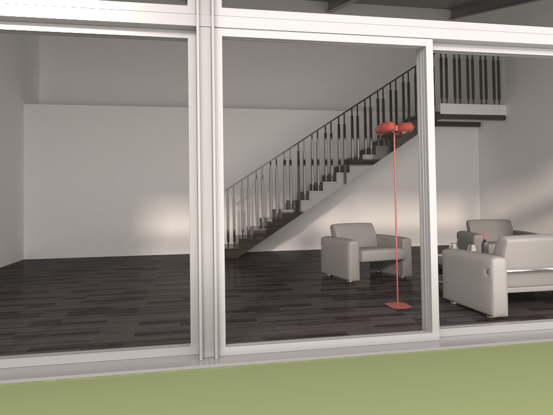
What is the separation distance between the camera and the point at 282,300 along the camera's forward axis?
5.02 metres

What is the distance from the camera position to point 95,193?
31.1ft

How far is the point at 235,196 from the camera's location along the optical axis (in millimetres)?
9970

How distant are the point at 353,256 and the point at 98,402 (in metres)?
4.00

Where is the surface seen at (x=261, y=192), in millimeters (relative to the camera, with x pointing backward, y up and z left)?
(-9073, -59, 282)

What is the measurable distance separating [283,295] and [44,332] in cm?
242

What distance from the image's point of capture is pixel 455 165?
35.8 feet

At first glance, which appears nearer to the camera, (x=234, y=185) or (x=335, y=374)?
(x=335, y=374)

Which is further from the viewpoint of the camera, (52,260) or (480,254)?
(52,260)

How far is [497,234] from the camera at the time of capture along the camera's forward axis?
23.9 feet

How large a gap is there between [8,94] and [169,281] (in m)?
4.90

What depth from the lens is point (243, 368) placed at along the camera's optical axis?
299 cm

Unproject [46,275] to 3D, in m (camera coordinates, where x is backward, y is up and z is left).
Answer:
(-7.02, -1.27, 3.37)

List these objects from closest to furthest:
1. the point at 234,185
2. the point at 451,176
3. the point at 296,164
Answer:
the point at 234,185, the point at 296,164, the point at 451,176

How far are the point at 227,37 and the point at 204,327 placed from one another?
195 cm

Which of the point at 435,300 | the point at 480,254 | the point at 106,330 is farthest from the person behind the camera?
the point at 480,254

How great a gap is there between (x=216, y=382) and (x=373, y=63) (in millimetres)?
10207

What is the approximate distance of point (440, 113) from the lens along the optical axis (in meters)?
9.79

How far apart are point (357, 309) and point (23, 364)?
9.25 feet

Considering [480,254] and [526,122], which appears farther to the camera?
[526,122]

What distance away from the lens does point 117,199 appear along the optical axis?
9540mm

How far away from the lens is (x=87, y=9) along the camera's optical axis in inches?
121

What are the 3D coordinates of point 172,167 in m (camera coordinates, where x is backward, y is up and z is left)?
(-9.75, 0.44, 2.13)
